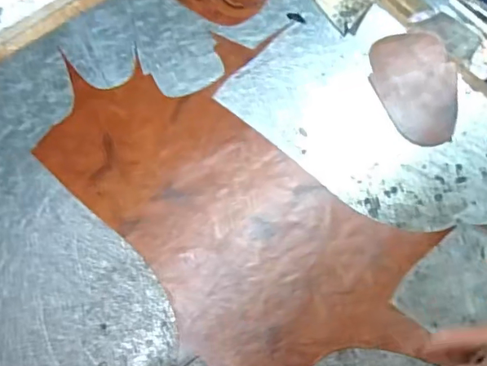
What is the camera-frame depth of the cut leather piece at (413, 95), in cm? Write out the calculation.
Edge pixels: (414, 30), (414, 144)
Actual span across the view ≈ 13.8 cm
Span in the image = 144 - 30 = 114 px
Focal length ≈ 500 px
Distance from the camera = focal length · actual span / span in the image = 500 · 13.8 / 114 = 60.5 cm
